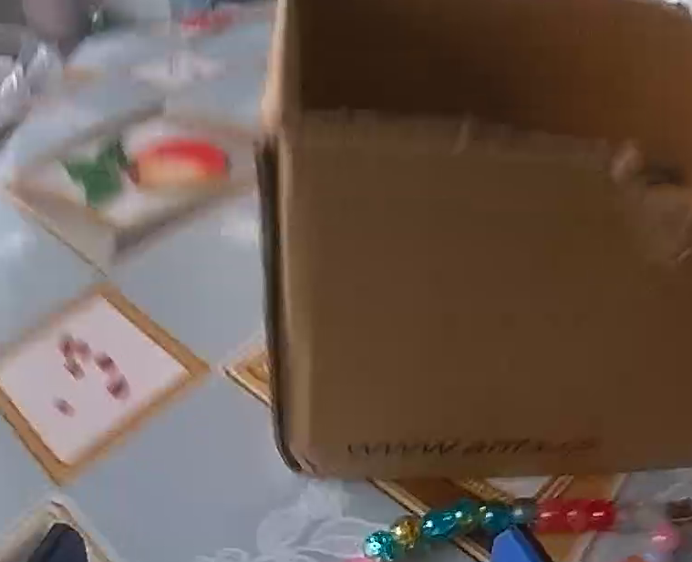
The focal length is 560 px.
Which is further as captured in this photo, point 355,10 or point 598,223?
point 355,10

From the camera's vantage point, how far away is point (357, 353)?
0.123 m

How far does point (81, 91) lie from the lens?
387mm

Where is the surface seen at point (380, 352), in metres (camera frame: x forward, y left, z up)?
(0.122, -0.008, -0.015)

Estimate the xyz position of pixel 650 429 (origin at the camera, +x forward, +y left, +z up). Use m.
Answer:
(0.156, -0.098, -0.042)

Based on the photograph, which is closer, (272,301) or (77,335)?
(272,301)

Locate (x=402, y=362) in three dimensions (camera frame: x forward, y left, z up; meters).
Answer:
(0.125, -0.013, -0.018)

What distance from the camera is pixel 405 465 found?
162 mm

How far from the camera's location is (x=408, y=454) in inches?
6.15

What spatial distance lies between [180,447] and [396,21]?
23.3cm

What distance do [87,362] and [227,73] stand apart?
0.278m

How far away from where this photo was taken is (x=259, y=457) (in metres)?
0.177

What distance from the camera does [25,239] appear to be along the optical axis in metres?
0.254

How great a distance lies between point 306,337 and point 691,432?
0.452 ft

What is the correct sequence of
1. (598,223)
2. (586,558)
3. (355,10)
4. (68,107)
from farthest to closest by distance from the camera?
1. (68,107)
2. (355,10)
3. (586,558)
4. (598,223)

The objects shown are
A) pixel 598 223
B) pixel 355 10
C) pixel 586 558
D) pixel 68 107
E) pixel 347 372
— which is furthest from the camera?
pixel 68 107

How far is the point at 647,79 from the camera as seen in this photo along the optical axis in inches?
11.69

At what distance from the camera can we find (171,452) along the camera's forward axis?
0.577ft

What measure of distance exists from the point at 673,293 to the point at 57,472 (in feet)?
0.622

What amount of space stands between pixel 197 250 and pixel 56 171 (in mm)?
125

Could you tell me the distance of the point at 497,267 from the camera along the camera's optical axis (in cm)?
10.5

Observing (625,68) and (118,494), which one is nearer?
(118,494)

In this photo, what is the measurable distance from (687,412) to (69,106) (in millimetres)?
412
